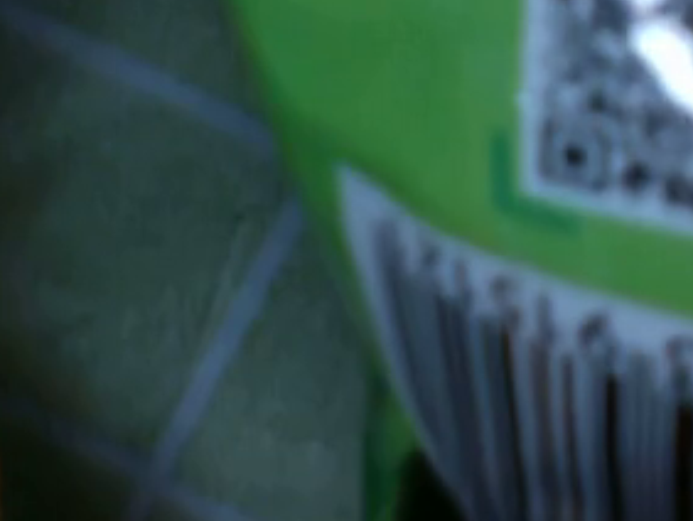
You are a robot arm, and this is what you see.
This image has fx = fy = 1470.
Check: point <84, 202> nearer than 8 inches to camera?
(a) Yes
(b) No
a
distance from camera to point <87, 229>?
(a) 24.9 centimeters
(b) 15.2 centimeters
b
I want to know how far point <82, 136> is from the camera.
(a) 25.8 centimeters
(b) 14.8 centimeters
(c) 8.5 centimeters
b
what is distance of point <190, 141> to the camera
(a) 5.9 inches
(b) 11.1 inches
a
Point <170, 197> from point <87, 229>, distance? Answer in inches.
0.4 inches
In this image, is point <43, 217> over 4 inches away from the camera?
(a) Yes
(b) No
a
